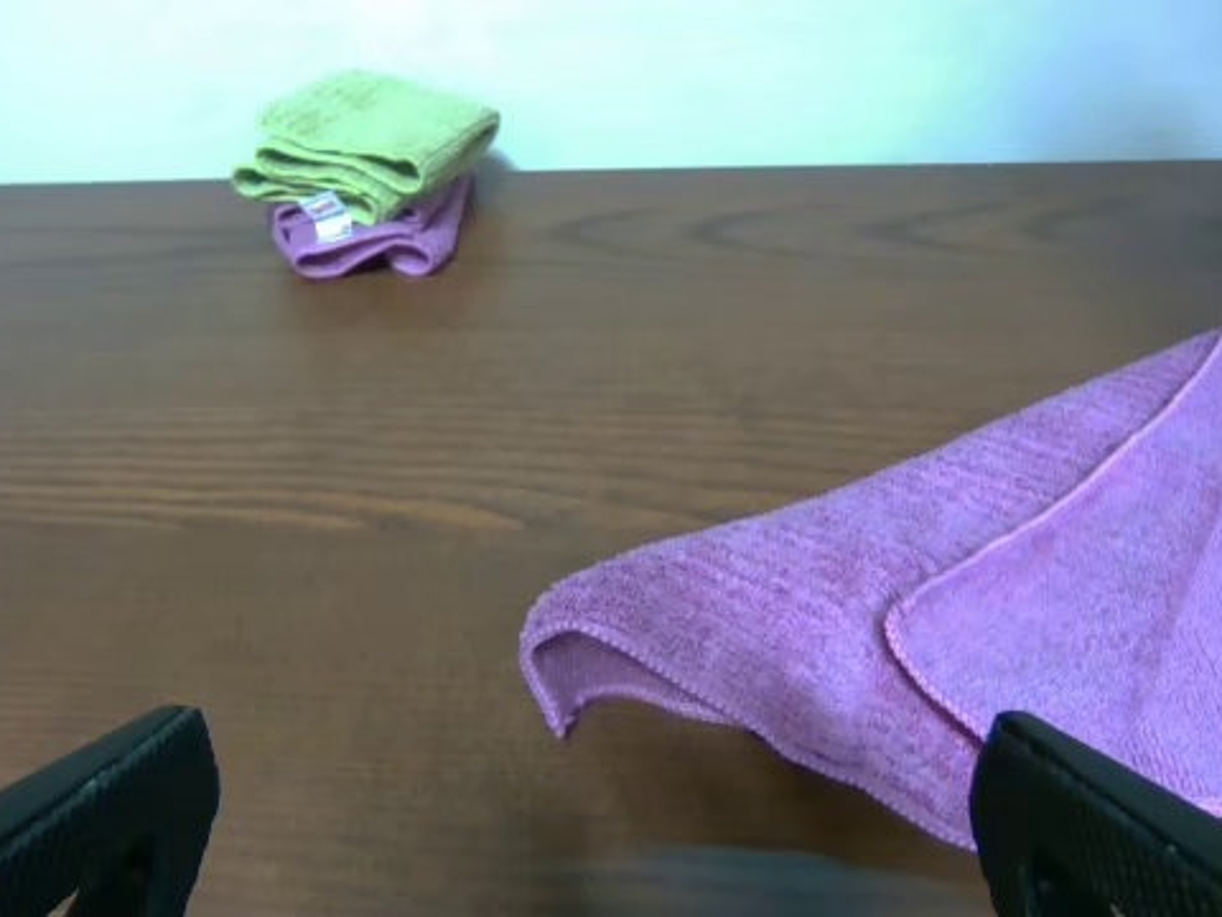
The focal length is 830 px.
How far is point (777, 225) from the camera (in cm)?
51.4
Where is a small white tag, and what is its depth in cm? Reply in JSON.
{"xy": [334, 225], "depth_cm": 45.5}
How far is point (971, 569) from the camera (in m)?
0.30
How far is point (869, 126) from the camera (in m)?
0.58
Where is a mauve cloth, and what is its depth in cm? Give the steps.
Location: (413, 240)
Edges: (280, 251), (458, 223)
Apparent size = √((458 - 280)² + (251 - 223)²) = 180 px
Actual size ≈ 10.2 cm
Distance from the camera = focal length · actual size / apparent size = 830 · 10.2 / 180 = 47.0 cm
